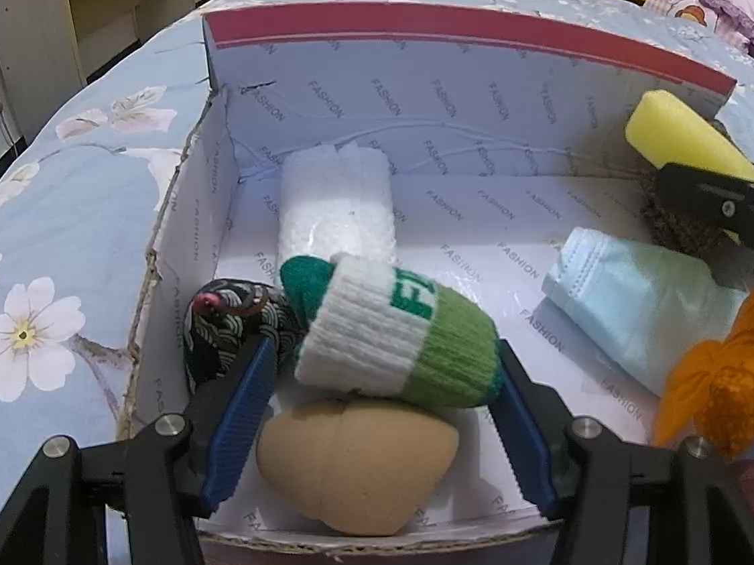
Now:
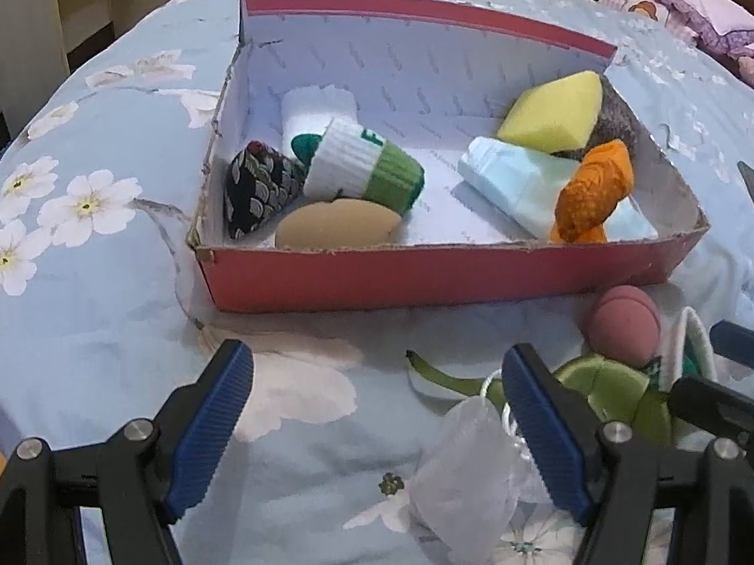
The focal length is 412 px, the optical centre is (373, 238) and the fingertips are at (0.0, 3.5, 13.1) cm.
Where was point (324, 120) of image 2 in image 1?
[337, 220]
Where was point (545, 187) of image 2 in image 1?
[662, 309]
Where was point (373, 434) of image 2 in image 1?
out of view
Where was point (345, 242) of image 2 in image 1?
[359, 519]
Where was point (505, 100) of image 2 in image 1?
[594, 153]
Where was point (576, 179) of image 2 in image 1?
[741, 365]
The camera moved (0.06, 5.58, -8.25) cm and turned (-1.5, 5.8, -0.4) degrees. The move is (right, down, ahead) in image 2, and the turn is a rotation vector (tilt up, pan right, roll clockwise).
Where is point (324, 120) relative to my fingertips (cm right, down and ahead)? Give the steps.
Match in image 1: (337, 220)
Lens distortion: small
Without the rotation = (337, 220) rotated by (1.5, -5.8, 0.4) degrees = (295, 208)
Shift in y = 208 − 120 = 88 px
Pixels from centre = 208 − 238 = -30 px
Depth = (focal length × move down − pixels from centre × move ahead) ÷ shift = (412 × 5.58 − (-30) × (-8.25)) ÷ 88 = (2298.96 − 247.5) ÷ 88 = 2051.46 ÷ 88 = 23.3 cm
Right of the camera ≈ -2.9 cm
Down from the camera ≈ -6.9 cm
From the fingertips = (right, down, depth) − fingertips = (-2.9, -6.9, 23.3) − (0.0, 3.5, 13.1) = (-2.9, -10.4, 10.2) cm
Is that point where the fingertips would close? no
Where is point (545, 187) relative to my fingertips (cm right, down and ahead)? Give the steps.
Match in image 1: (662, 309)
Lens distortion: too large to triangulate
Depth ≈ 22.3 cm
Right of the camera ≈ 10.0 cm
Down from the camera ≈ -3.0 cm
From the fingertips = (right, down, depth) − fingertips = (10.0, -3.0, 22.3) − (0.0, 3.5, 13.1) = (10.0, -6.5, 9.2) cm
Is that point where the fingertips would close? no
